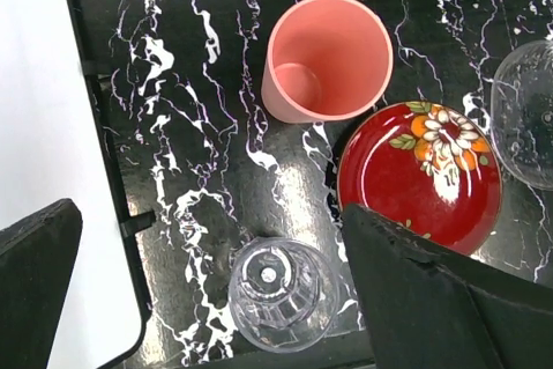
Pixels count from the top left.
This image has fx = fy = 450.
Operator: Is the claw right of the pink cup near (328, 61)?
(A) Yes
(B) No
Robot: (B) No
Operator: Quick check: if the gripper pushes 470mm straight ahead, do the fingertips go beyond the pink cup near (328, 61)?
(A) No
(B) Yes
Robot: (B) Yes
